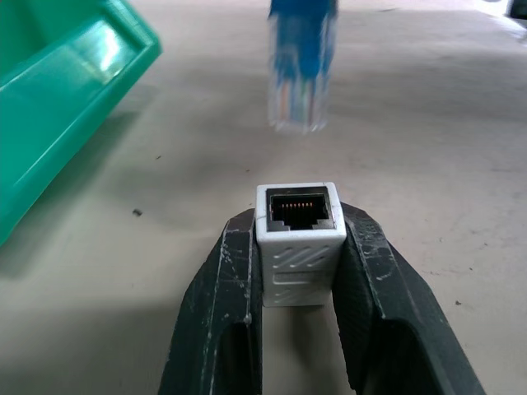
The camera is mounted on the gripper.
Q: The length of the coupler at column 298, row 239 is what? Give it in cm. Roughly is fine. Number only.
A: 3
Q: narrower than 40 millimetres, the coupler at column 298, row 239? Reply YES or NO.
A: YES.
